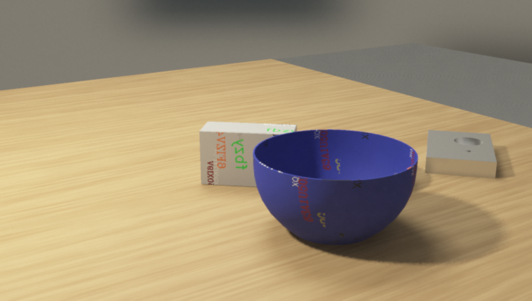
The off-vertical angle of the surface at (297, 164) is 19 deg.
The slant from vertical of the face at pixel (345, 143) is 4 deg.
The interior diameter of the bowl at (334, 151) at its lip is 14.6 cm.
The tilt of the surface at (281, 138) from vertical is 1 deg.
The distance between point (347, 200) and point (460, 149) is 29.9 cm.
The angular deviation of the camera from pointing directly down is 72 deg.
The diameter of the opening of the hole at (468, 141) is 3.4 cm.
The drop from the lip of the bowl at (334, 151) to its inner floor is 7.1 cm.
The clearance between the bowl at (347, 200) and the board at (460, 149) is 12.1 cm.
